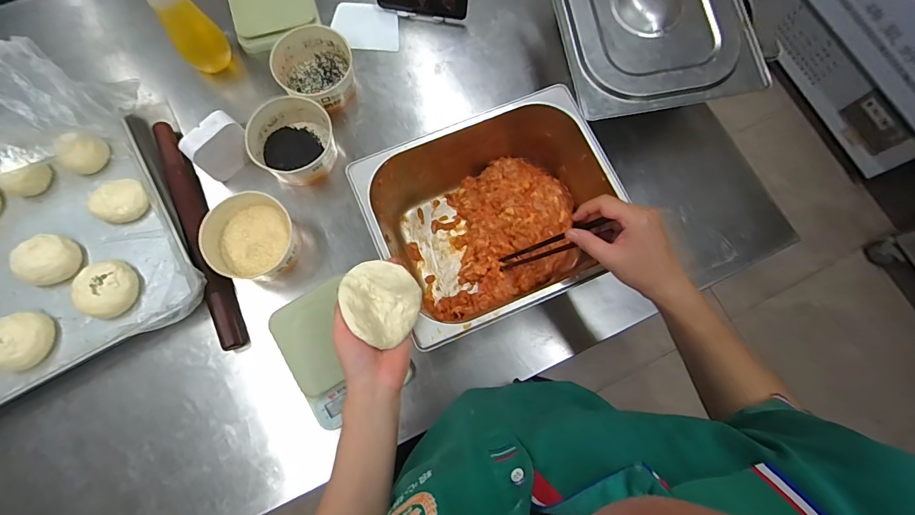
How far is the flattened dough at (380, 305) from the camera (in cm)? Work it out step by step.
Opposite edges: (380, 260), (380, 350)
Real size ≈ 10.0 cm
Size in the image = 350 − 260 = 90 px
Focal length ≈ 420 px
Distance from the camera = focal length × real size / size in the image = 420 × 10.0 / 90 = 46.7 cm
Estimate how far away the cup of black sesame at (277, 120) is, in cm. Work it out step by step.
Opposite edges: (244, 142), (336, 143)
Real size ≈ 14.9 cm
Size in the image = √((336 − 244)² + (143 − 142)²) = 92 px
Distance from the camera = focal length × real size / size in the image = 420 × 14.9 / 92 = 68.0 cm
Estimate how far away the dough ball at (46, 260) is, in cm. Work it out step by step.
Opposite edges: (8, 260), (83, 260)
Real size ≈ 11.1 cm
Size in the image = 83 − 8 = 75 px
Distance from the camera = focal length × real size / size in the image = 420 × 11.1 / 75 = 62.2 cm
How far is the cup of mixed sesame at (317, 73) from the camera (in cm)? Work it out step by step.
Opposite edges: (328, 26), (328, 111)
Real size ≈ 14.3 cm
Size in the image = 111 − 26 = 85 px
Distance from the camera = focal length × real size / size in the image = 420 × 14.3 / 85 = 70.7 cm
